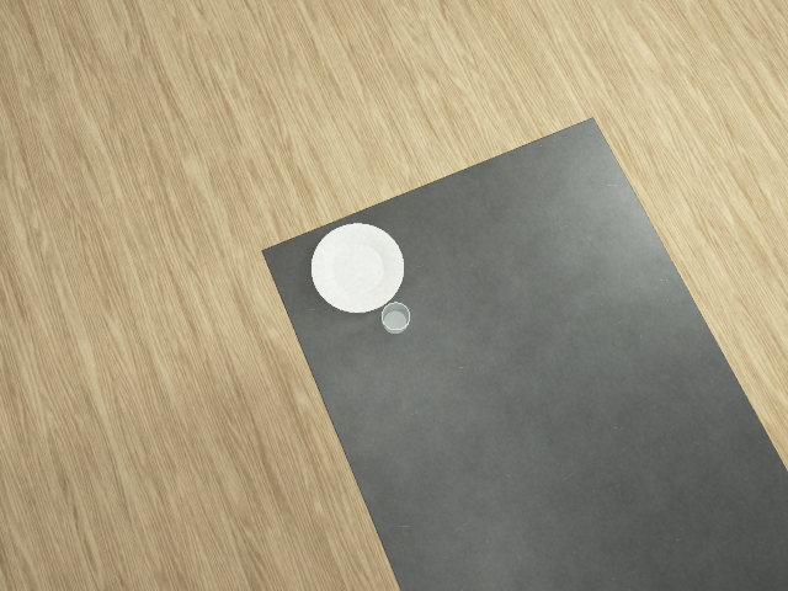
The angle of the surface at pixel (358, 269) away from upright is 90 deg.
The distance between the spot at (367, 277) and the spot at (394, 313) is 8 cm.
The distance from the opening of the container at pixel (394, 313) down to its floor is 5 cm.
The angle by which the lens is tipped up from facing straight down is 14 deg.
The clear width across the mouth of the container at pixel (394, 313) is 5 cm.
